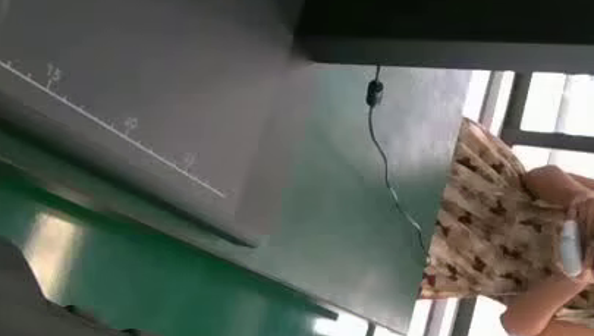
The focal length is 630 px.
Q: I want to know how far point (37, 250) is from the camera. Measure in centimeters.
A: 36.5 centimeters.
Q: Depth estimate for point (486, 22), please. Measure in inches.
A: 15.4 inches.
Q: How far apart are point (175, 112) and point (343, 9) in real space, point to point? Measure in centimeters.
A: 15.0 centimeters.
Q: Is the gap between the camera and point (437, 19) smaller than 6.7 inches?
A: No.
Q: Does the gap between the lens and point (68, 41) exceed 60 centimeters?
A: No.
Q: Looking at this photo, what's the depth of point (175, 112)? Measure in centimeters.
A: 36.6 centimeters.
